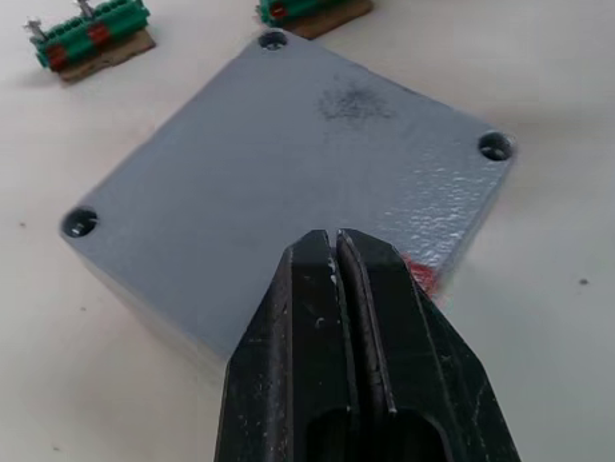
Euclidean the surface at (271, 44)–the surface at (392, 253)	7.8 centimetres
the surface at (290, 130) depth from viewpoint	12.2 centimetres
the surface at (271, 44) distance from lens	13.9 centimetres
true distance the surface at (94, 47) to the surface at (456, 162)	15.9 centimetres
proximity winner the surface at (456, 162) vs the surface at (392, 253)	The surface at (392, 253)
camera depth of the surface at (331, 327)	6.8 centimetres
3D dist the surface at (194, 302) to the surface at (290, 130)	4.6 centimetres
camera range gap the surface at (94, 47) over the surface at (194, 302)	10.2 centimetres
